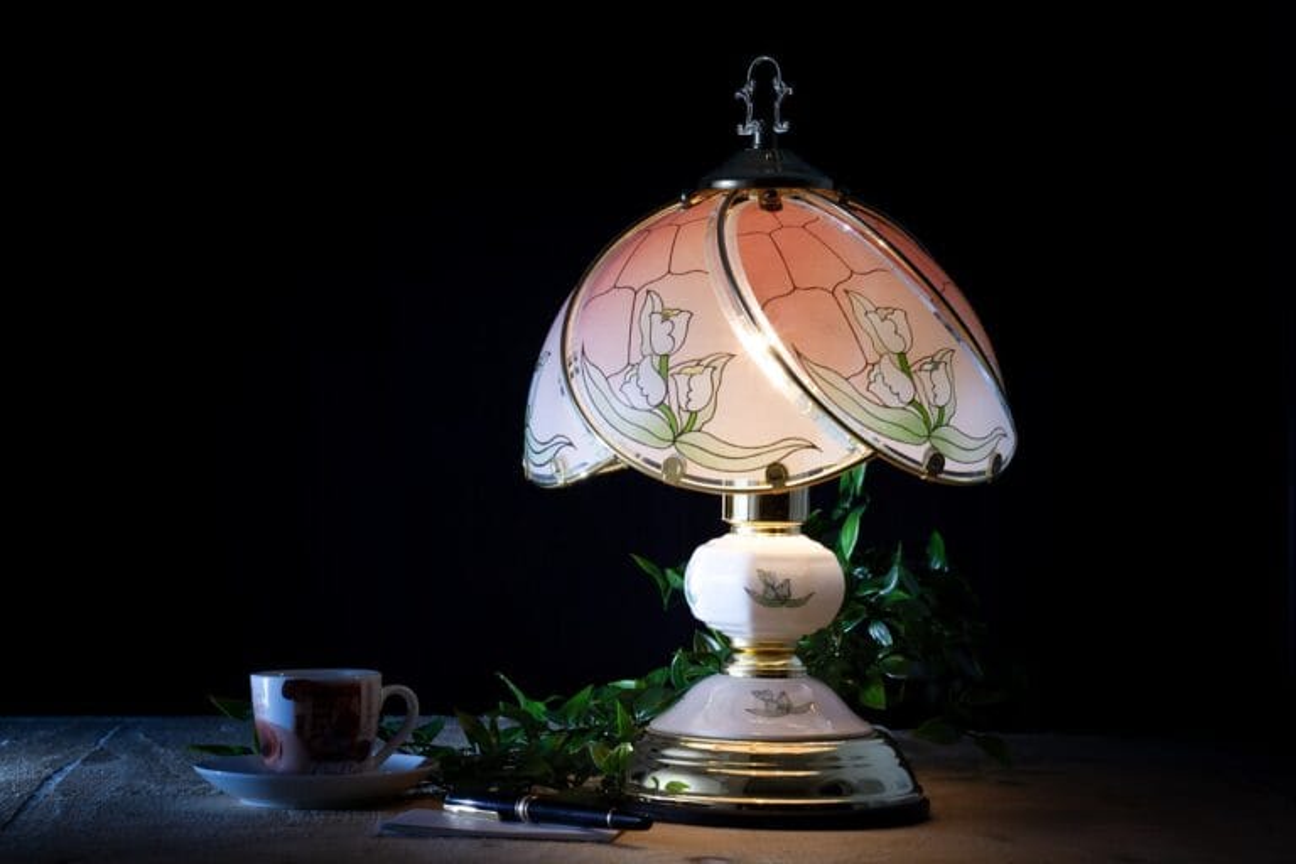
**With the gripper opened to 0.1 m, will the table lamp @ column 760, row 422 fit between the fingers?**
No.

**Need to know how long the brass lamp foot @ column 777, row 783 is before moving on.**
Maybe 0.18 m.

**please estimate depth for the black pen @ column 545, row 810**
Maybe 1.68 m.

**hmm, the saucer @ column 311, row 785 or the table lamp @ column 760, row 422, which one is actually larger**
the table lamp

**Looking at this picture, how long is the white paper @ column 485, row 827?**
It comes to about 0.14 m.

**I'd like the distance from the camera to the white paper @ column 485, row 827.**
Estimated at 1.67 m.

